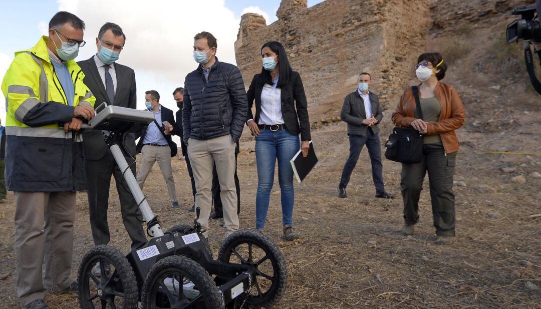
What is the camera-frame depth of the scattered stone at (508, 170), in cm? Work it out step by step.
Edge pixels: (499, 169), (516, 169)
Actual size across the view ≈ 34.1 cm
Size in the image = 516 - 499 = 17 px
Focal length ≈ 360 px
Distance from the camera = focal length × actual size / size in the image = 360 × 34.1 / 17 = 722.1 cm
